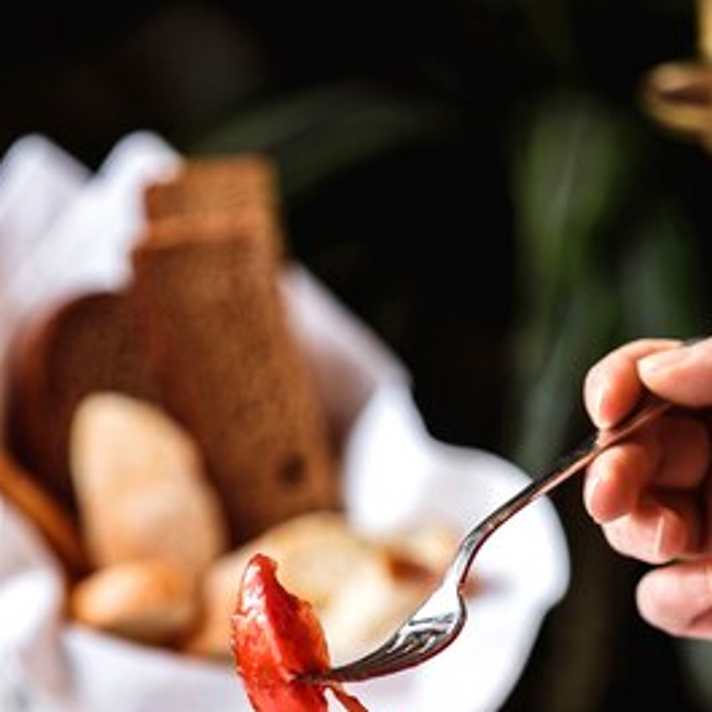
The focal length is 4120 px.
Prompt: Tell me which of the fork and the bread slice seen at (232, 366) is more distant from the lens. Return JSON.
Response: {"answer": "bread slice"}

